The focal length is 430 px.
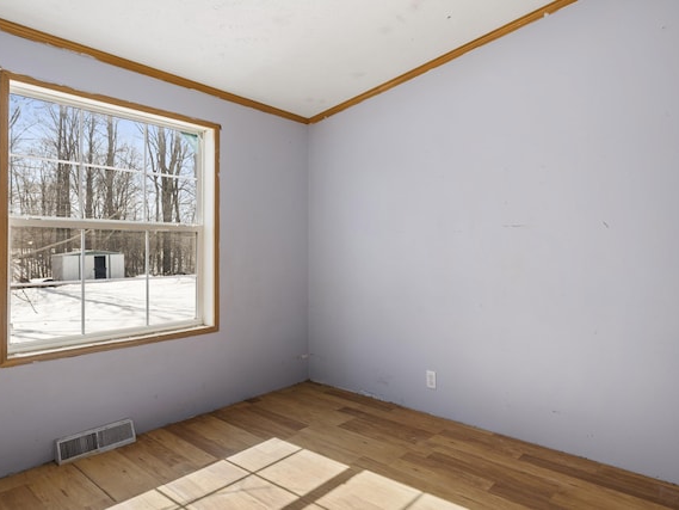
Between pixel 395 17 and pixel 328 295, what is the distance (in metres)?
2.30

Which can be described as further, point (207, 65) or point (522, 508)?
point (207, 65)

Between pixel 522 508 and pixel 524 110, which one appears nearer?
pixel 522 508

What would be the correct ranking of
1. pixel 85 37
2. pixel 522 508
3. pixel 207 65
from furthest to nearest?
1. pixel 207 65
2. pixel 85 37
3. pixel 522 508

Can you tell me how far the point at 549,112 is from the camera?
272 cm

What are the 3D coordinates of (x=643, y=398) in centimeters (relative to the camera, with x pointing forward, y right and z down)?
(242, 168, 79)

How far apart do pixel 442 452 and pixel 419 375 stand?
2.36 feet

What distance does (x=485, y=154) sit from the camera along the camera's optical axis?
299 cm

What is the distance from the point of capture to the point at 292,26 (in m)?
2.64

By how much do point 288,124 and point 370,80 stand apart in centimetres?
89

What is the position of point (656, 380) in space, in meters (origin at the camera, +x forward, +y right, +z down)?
(2.39, 1.73, 0.68)

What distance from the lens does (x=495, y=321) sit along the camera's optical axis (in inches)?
116

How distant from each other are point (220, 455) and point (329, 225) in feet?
6.92

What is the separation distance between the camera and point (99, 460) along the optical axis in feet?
8.19

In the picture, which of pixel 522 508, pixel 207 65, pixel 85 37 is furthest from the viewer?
pixel 207 65

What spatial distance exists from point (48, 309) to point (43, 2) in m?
1.69

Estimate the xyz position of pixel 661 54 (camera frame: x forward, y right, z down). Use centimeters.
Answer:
(236, 174, -108)

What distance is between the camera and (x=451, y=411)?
124 inches

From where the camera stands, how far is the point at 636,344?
2.45 metres

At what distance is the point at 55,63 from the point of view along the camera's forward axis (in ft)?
8.14

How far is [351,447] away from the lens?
2.74 m

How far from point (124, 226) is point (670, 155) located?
3.28 meters

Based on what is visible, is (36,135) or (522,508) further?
(36,135)
